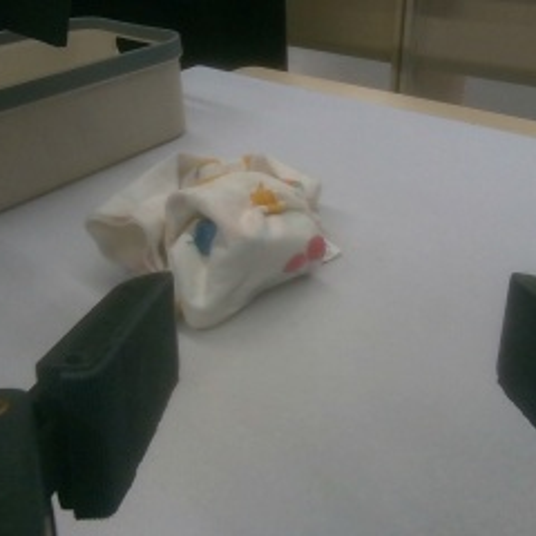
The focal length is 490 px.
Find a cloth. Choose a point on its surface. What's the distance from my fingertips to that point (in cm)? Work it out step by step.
Where the fingertips would meet: pixel (332, 295), depth ≈ 11.2 cm
Cloth: pixel (213, 219), depth ≈ 25.0 cm
Forward = object depth − fingertip depth = 25.0 − 11.2 = 13.8 cm
Right of the fingertips ≈ -5.0 cm
Down from the fingertips ≈ -3.1 cm
Distance = √(forward² + right² + down²) = √(13.8² + (-5.0)² + (-3.1)²) = 15.0 cm
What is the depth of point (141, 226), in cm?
26.2
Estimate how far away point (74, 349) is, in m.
0.071
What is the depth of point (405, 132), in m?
0.467
